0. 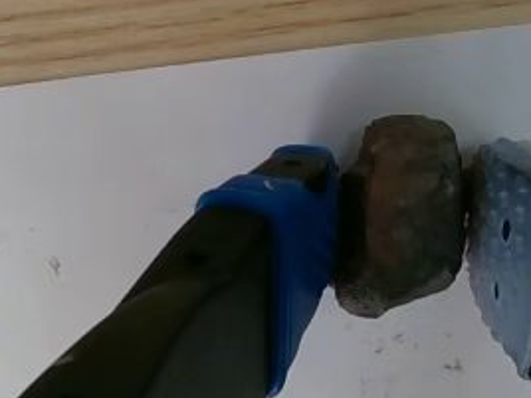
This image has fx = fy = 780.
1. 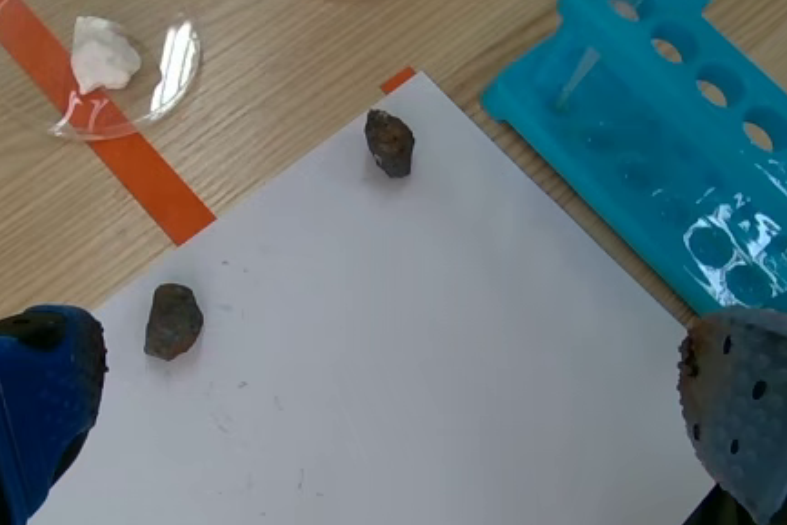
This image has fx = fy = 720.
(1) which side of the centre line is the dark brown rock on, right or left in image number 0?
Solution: right
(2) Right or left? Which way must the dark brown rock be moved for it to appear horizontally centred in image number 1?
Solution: right
